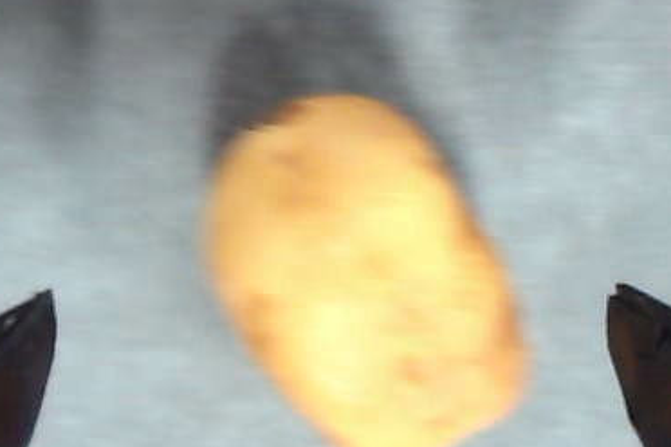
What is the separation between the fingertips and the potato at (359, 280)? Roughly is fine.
3 cm.

